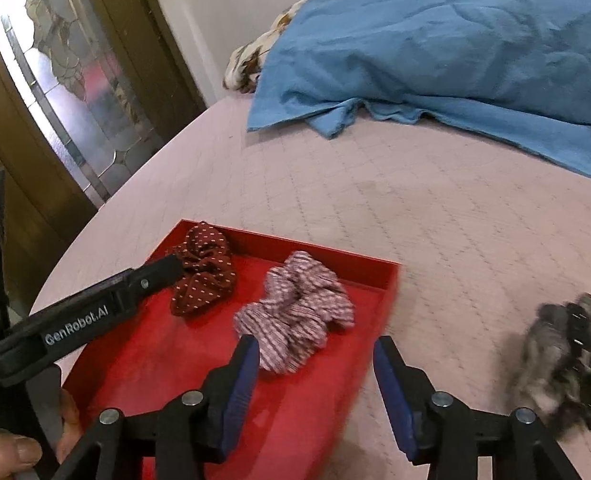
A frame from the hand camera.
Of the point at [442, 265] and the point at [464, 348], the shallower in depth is the point at [464, 348].
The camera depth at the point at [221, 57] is 958 mm.
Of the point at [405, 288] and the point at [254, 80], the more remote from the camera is the point at [254, 80].
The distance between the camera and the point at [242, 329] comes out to 198 mm.
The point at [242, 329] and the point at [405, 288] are 128 mm apart.
